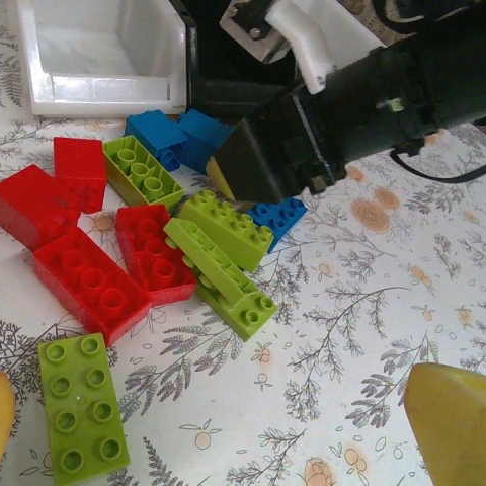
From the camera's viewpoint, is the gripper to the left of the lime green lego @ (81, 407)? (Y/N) N.
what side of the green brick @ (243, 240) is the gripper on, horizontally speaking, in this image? Left.
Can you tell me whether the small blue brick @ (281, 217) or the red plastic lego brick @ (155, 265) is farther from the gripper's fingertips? The small blue brick.
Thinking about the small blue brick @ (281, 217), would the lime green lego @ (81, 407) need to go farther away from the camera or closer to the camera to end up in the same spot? Farther.
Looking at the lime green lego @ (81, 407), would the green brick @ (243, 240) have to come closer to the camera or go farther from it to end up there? Closer.
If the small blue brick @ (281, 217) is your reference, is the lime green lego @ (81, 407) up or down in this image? Down.
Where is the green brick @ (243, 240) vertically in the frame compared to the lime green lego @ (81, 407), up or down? Up.
